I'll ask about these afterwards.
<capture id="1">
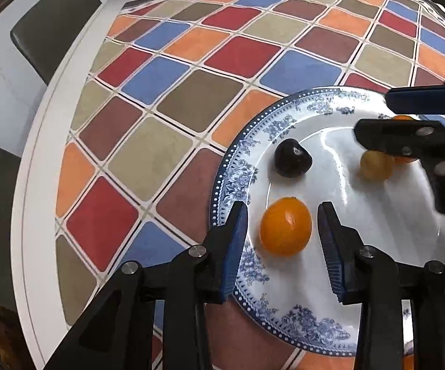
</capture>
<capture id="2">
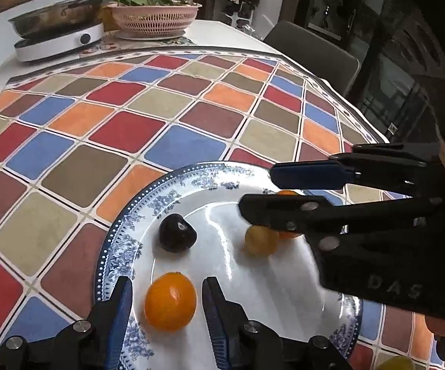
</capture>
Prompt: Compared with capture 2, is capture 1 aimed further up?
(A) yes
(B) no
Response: (B) no

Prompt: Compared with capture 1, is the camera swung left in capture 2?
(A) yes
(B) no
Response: (B) no

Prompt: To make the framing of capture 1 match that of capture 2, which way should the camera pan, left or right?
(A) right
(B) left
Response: (A) right

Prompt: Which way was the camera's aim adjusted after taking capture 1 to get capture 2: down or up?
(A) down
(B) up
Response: (B) up

